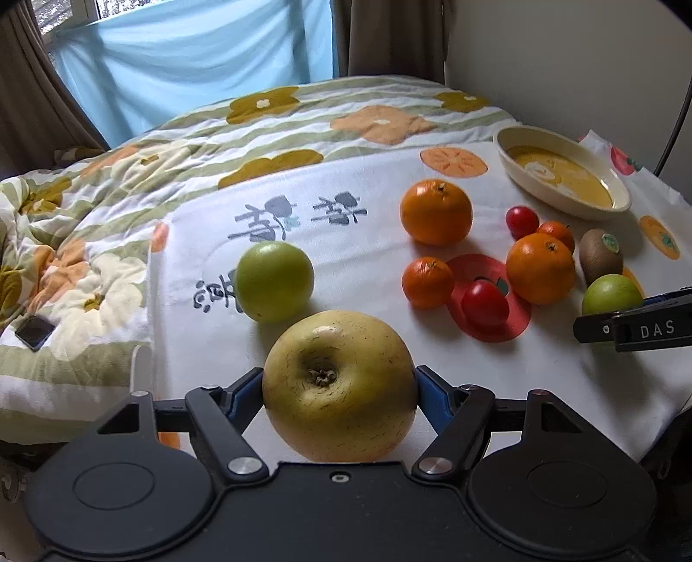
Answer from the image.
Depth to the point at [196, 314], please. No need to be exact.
0.24 m

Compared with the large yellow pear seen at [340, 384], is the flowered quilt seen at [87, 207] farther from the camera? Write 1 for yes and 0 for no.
1

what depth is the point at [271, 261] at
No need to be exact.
0.20 m

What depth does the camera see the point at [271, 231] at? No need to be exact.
0.29 m

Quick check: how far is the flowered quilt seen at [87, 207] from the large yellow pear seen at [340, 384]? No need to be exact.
1.01 m

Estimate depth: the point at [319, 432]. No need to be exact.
0.11 m

